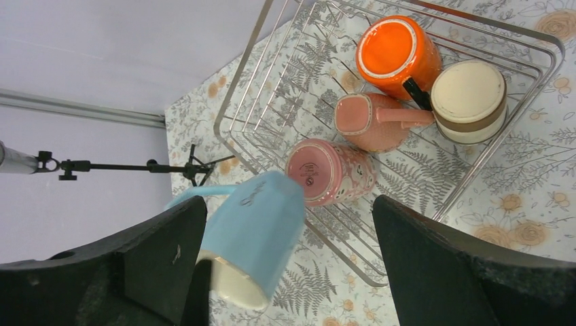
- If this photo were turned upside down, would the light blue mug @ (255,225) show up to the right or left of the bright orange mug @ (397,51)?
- right
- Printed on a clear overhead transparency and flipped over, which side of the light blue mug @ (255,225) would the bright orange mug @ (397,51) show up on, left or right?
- left
